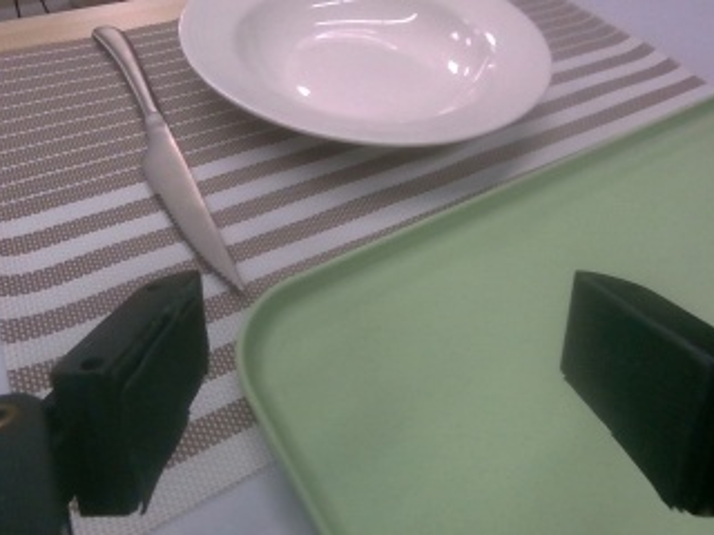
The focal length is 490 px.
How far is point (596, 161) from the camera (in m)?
0.264
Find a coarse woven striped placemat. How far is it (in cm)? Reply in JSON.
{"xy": [309, 195], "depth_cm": 23.8}
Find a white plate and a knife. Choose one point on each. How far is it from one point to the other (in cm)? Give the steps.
White plate: pixel (398, 72), depth ≈ 30.3 cm
Knife: pixel (168, 172), depth ≈ 23.5 cm
Offset across the image ≈ 14.3 cm
Depth offset = 30.3 - 23.5 = 6.8 cm
Total distance = √(offset across the image² + depth offset²) = √(14.3² + 6.8²) = 15.8 cm
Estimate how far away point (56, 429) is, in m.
0.064
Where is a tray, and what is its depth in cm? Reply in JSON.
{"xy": [436, 438], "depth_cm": 16.9}
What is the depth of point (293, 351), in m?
0.183
